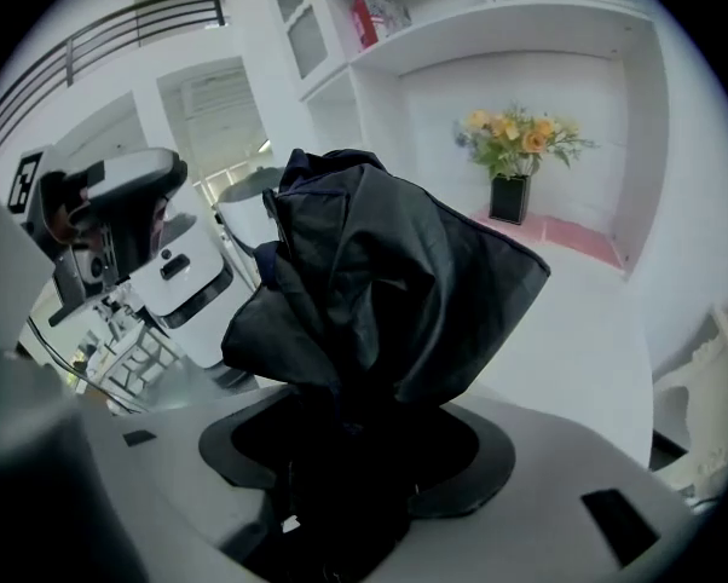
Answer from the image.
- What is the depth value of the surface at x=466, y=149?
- 43.4cm
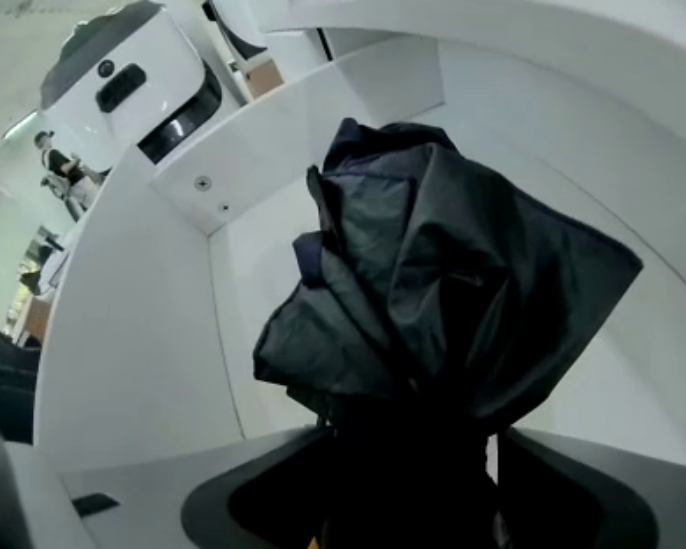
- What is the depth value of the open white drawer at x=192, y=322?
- 20.5cm
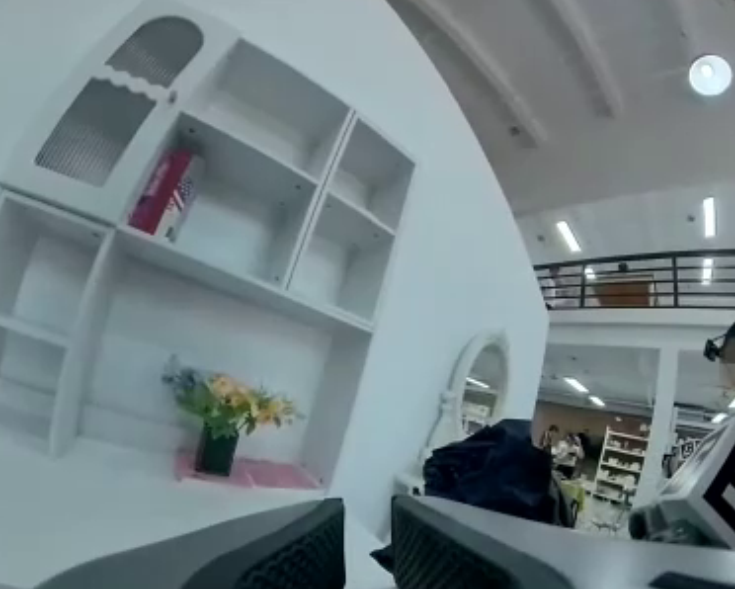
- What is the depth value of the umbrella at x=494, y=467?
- 14.3cm
